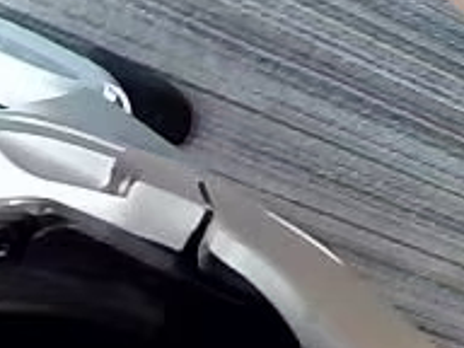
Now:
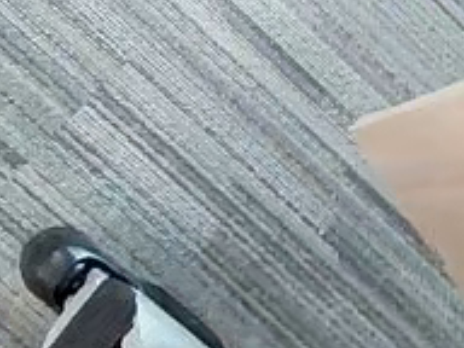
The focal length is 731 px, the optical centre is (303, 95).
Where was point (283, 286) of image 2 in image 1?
[222, 0]
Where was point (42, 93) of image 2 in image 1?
out of view
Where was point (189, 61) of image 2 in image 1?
out of view
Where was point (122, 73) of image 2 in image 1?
out of view
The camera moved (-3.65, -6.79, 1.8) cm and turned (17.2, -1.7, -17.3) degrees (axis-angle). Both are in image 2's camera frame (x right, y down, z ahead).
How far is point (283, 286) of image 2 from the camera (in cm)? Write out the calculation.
In image 1: (222, 0)
Lens distortion: small
Corrected for the turn = (222, 0) rotated by (-17.2, 1.7, 17.3) degrees = (242, 201)
Shift in y = 201 − 286 = -85 px
Pixels from centre = 201 − 95 = 106 px
Depth = (focal length × move down − pixels from centre × move ahead) / shift = (731 × (-6.79) − 106 × 1.8) / (-85) = (-4963.49 − 190.8) / (-85) = -5154.29 / (-85) = 60.6 cm
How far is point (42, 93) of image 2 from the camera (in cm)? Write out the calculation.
In image 1: out of view, so can't triangulate
Estimated depth ≈ 58.7 cm
